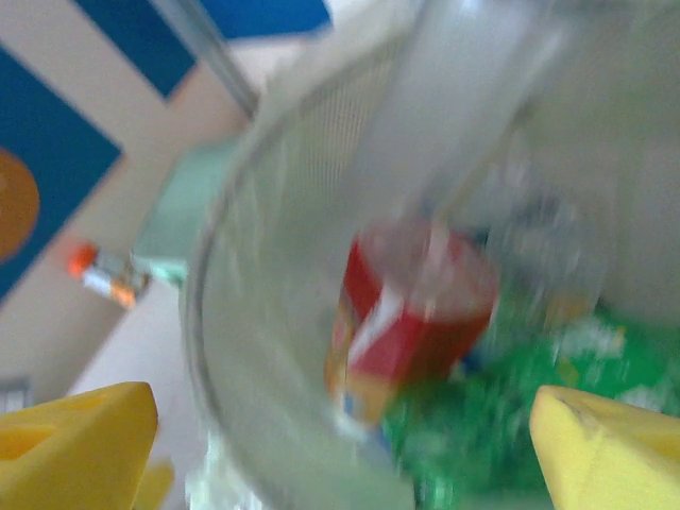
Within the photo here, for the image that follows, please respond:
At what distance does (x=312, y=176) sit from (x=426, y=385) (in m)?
0.139

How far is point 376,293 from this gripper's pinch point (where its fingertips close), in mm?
71

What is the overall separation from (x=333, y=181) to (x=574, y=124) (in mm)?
144

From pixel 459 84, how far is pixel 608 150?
0.127 m

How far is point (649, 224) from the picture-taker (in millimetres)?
245

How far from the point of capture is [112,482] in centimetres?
7.9

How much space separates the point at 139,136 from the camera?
0.677 m

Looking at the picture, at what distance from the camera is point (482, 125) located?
17.0 centimetres

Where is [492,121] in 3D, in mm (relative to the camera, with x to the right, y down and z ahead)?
(63, -54, 168)

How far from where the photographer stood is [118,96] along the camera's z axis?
63.6 centimetres

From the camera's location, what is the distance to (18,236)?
1.887ft

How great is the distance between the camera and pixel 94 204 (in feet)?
2.113

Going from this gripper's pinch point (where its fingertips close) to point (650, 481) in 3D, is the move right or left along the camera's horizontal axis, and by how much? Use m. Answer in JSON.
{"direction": "right", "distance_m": 0.044}

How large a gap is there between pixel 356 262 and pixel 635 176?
0.178m

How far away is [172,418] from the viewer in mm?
515

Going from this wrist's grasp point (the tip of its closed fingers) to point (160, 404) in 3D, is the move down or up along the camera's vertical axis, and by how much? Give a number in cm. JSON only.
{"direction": "down", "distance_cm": 15.9}

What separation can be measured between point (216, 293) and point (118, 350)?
1.692 ft

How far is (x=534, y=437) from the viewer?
93 millimetres

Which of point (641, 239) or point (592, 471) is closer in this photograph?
point (592, 471)

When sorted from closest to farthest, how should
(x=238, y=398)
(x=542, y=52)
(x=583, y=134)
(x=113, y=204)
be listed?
(x=542, y=52) < (x=238, y=398) < (x=583, y=134) < (x=113, y=204)

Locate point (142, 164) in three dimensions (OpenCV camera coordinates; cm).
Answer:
(-32.4, -15.1, 69.0)

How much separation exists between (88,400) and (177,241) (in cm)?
49.6

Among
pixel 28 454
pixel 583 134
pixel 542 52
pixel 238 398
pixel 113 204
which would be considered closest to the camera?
pixel 28 454

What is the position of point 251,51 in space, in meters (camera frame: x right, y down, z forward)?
(-0.147, -0.344, 0.701)

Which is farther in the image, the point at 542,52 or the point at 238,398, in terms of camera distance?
the point at 238,398

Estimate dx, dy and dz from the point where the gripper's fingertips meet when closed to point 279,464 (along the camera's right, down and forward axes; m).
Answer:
(-0.024, 0.047, 0.065)
